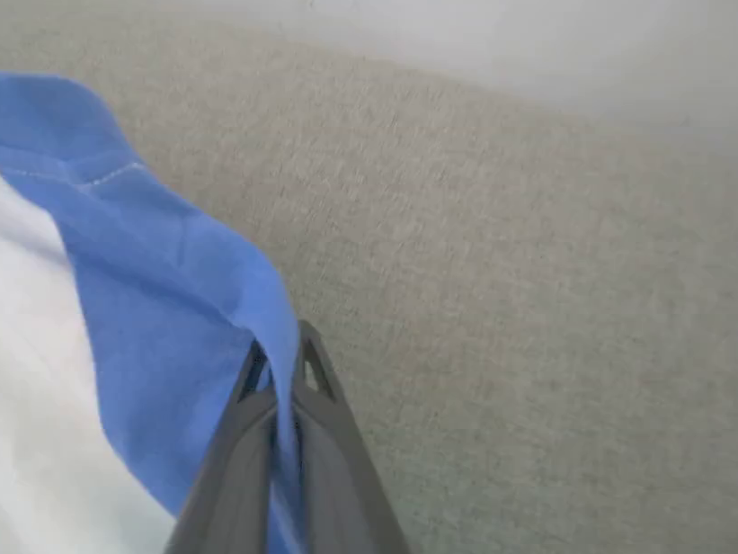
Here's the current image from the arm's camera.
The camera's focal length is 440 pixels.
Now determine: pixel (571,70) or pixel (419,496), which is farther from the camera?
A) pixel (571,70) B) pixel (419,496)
A
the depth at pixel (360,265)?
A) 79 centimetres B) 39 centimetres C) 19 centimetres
C
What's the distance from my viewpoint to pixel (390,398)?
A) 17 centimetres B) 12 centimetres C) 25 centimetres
A
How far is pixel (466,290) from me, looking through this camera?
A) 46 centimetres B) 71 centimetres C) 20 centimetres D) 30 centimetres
C
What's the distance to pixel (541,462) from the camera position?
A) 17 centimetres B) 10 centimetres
A
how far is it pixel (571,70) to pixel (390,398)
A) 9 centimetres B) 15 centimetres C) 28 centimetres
C
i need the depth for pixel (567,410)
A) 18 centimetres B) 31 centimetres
A
